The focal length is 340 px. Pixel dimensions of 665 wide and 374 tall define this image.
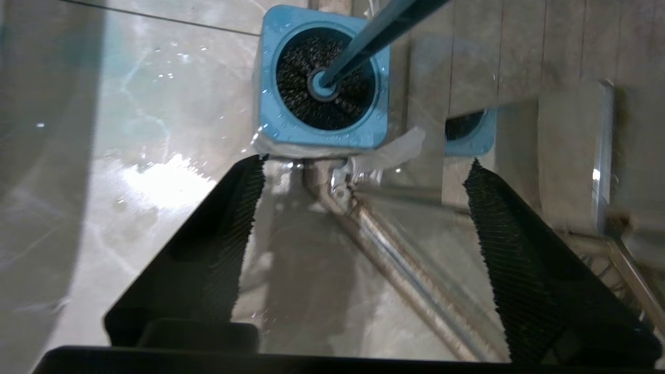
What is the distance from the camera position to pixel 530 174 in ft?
1.690

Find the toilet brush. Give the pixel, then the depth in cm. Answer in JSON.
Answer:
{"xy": [325, 82], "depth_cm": 25.4}

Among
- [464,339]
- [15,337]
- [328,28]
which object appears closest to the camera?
[328,28]

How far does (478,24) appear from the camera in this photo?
48.9 centimetres

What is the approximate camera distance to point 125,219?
0.382 m

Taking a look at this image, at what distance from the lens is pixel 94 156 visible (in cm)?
37.4

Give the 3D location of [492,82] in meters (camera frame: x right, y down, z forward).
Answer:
(0.239, -0.154, 0.495)

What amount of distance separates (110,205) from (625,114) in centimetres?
79.7

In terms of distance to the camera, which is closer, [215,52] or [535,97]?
[215,52]

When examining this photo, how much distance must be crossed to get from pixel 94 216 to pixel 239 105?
210mm

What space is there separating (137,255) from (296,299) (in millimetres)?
201

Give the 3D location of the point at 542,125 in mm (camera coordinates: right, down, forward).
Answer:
(330, -94, 519)

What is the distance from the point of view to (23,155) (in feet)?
1.170

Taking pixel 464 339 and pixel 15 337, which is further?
pixel 464 339

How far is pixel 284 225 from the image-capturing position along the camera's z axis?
0.442 m

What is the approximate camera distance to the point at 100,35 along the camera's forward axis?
14.64 inches

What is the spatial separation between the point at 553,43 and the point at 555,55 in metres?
0.020

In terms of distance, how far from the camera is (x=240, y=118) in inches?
16.40
